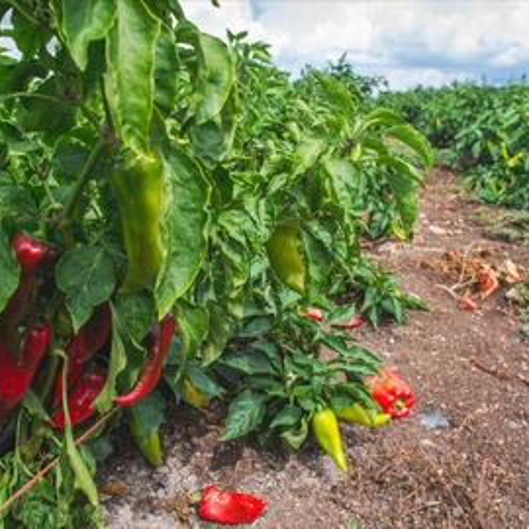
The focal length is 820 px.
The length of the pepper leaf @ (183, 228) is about 0.140 m.
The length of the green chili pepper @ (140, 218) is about 0.120 m.
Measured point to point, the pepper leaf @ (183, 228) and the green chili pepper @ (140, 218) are 0.041 m apart.
